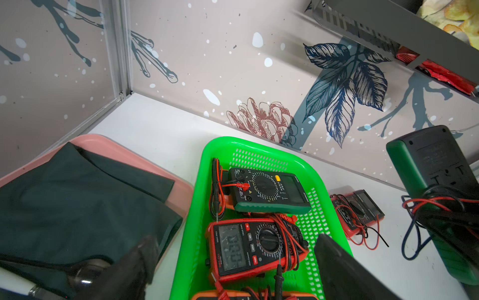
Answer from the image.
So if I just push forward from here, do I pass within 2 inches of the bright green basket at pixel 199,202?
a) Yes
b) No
b) No

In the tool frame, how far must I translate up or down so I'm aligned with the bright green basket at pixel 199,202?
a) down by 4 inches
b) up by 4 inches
a) down by 4 inches

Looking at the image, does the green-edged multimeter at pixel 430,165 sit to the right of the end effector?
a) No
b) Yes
b) Yes

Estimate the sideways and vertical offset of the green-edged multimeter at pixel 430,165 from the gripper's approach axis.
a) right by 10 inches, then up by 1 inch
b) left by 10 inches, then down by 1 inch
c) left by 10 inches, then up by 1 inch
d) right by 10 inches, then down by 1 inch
d) right by 10 inches, then down by 1 inch

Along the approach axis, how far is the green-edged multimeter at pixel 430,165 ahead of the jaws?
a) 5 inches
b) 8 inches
a) 5 inches

